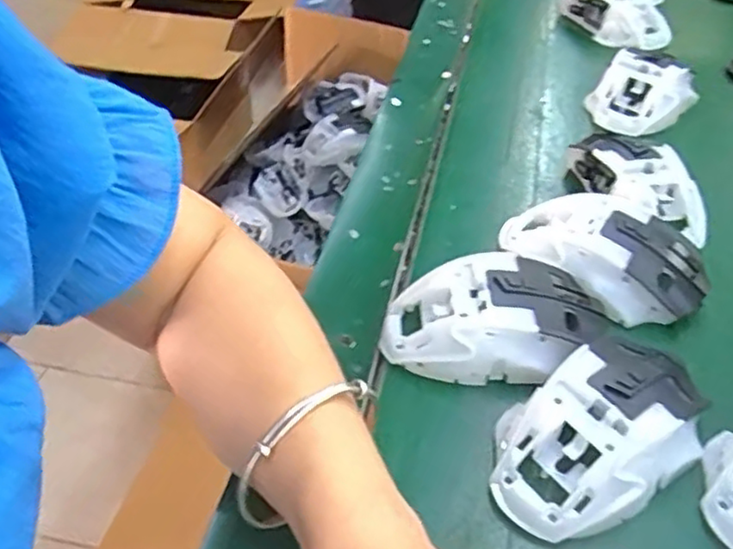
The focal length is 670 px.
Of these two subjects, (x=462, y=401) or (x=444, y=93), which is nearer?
(x=462, y=401)

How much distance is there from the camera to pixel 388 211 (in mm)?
447

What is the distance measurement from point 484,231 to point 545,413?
0.164 metres

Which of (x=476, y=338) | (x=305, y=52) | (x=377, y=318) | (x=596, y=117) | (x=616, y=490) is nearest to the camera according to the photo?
(x=616, y=490)

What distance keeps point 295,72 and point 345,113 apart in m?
0.193

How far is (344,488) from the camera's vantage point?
22.4 cm

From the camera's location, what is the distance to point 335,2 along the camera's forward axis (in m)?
1.418

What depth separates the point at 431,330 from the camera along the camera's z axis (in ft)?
1.132

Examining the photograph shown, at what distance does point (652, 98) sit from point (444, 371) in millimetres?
299

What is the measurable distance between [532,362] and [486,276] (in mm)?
51

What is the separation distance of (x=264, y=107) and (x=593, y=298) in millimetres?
1576

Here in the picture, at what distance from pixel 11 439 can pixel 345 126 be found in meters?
0.797

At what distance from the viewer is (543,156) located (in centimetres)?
48.5

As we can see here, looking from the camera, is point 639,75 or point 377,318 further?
point 639,75

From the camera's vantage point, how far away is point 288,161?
1010 millimetres

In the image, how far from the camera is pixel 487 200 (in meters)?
0.458

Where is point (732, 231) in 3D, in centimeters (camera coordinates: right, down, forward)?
(24.1, -2.8, 44.0)

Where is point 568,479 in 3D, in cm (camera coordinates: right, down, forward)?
(8.7, 8.9, 29.1)

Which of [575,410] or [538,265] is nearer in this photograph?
[575,410]

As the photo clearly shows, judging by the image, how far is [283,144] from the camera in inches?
40.02

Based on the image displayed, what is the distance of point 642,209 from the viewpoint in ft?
1.299

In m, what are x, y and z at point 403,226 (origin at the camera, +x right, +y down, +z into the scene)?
(0.024, -0.031, 0.432)

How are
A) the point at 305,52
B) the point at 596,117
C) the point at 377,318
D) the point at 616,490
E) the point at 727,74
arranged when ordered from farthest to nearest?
the point at 305,52, the point at 727,74, the point at 596,117, the point at 377,318, the point at 616,490
